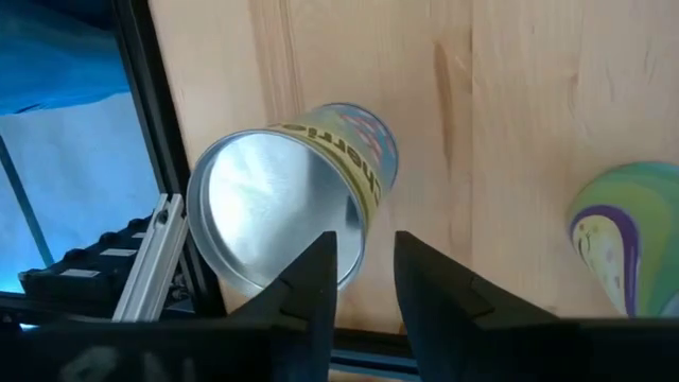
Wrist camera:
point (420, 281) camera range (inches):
3
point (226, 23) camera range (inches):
8
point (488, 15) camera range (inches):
6
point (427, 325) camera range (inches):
3
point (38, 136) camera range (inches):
48
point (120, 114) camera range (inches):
42
